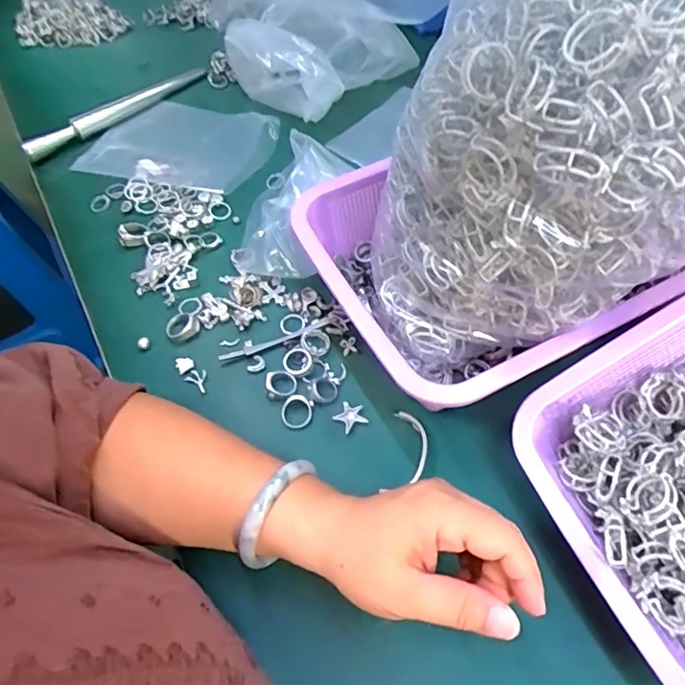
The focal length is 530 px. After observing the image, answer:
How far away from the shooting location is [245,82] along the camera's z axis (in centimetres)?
62.9

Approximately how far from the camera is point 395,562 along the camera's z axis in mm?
256

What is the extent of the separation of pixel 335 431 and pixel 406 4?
0.557 m

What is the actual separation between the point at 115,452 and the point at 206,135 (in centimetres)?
40.2

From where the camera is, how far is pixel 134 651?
222 mm

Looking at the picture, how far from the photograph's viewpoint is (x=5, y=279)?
0.982 m

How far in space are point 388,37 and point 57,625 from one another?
61.9cm

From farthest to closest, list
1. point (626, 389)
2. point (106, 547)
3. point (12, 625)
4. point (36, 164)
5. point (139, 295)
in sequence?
point (36, 164), point (139, 295), point (626, 389), point (106, 547), point (12, 625)

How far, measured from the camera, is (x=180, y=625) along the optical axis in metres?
0.250

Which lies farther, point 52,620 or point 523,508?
point 523,508

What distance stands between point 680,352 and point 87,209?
1.726 feet

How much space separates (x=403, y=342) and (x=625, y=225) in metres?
0.159

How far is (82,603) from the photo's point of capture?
8.79 inches

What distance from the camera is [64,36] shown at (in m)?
0.666

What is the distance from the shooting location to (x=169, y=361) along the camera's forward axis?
433 mm

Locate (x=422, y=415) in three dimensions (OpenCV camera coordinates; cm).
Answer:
(6.0, 5.5, 39.9)

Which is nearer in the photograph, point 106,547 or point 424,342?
point 106,547

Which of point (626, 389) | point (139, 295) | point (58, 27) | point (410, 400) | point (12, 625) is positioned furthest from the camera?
point (58, 27)

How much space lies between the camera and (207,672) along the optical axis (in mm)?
246

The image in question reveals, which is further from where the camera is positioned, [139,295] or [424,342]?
[139,295]

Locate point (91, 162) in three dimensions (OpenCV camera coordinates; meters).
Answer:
(-0.269, -0.193, 0.571)

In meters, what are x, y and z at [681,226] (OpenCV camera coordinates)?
(0.171, -0.058, 0.269)

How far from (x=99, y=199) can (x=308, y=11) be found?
1.035 feet
